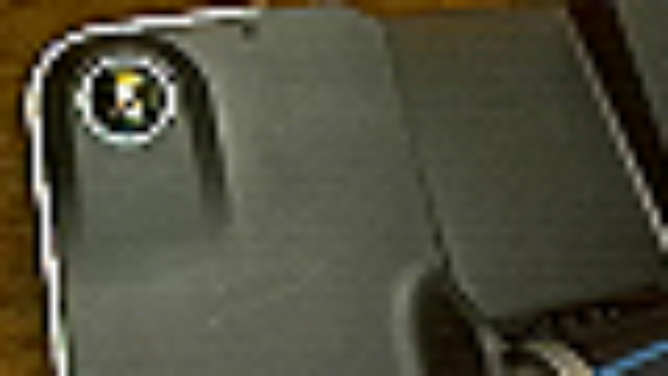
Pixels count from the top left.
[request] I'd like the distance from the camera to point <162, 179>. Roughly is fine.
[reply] About 0.45 meters
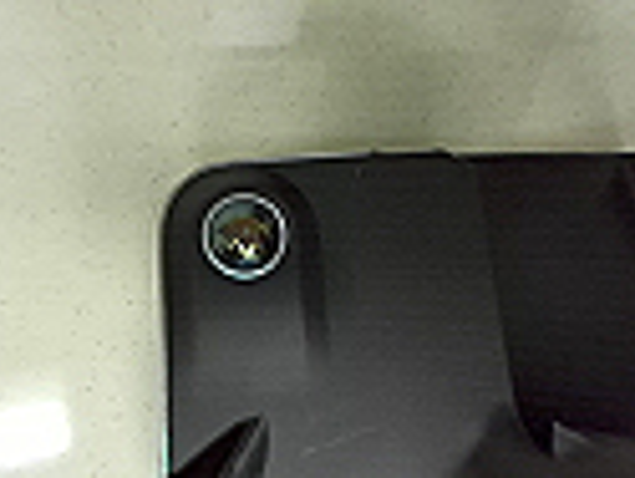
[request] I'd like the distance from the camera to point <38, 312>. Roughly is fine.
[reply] About 0.54 meters
